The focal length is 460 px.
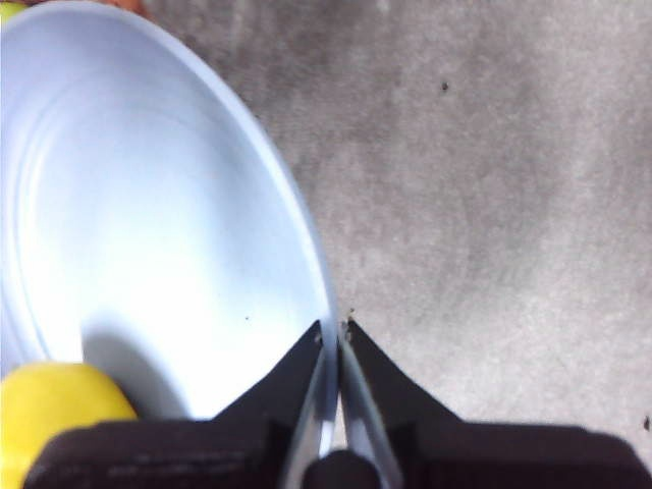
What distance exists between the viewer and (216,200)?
0.516ft

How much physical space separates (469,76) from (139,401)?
0.20 meters

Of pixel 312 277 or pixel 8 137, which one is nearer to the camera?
pixel 312 277

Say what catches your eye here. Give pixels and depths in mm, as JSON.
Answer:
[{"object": "plate", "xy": [154, 204], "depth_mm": 172}, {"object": "lemon", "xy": [56, 409], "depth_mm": 169}]

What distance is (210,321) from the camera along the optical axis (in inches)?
6.72

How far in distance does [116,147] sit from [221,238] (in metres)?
0.05

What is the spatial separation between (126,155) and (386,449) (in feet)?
0.47

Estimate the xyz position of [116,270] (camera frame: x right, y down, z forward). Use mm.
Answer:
(-89, 11, 188)

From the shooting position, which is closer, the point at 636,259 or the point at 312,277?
the point at 312,277

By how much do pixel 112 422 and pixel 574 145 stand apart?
0.20m

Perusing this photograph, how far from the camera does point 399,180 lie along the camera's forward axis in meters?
0.23

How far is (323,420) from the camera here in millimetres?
115

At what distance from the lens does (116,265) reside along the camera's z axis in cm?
18.8

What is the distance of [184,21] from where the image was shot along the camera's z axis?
301mm

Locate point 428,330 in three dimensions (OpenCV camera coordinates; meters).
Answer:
(0.047, 0.044, 0.230)

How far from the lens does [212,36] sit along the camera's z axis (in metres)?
0.29

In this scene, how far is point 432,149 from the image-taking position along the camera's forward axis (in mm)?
224

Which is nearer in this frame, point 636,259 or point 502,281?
point 636,259
